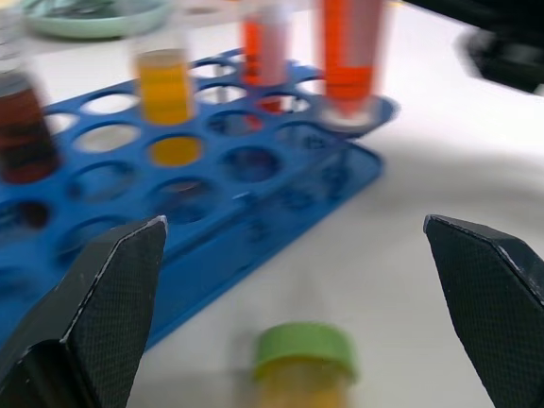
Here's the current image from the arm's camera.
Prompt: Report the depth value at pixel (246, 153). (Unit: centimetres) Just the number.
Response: 17.5

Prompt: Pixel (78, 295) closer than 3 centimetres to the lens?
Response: No.

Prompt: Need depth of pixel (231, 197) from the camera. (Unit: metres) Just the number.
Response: 0.144

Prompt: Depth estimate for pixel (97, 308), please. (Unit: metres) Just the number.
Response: 0.062

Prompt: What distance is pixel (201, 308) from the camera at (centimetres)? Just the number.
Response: 15.5

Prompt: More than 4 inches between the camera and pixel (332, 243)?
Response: Yes.

